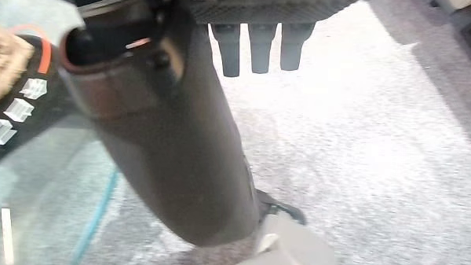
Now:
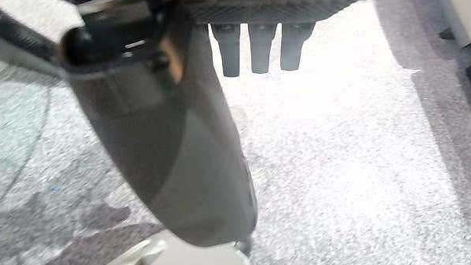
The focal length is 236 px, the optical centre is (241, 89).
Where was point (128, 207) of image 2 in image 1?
hidden
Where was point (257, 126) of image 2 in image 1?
[287, 126]
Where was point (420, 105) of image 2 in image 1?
[425, 74]
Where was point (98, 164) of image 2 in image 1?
hidden
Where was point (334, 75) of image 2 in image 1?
[342, 67]
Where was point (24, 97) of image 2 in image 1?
hidden
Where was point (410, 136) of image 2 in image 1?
[420, 103]
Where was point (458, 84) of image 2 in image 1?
[456, 45]
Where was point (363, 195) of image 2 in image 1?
[389, 162]
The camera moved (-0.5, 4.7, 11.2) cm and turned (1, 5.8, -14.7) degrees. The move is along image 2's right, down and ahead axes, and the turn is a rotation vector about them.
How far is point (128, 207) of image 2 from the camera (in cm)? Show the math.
In image 1: hidden, so can't triangulate
Estimated depth ~ 41.8 cm
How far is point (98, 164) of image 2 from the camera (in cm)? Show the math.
In image 1: hidden, so can't triangulate
Estimated depth ~ 43.5 cm
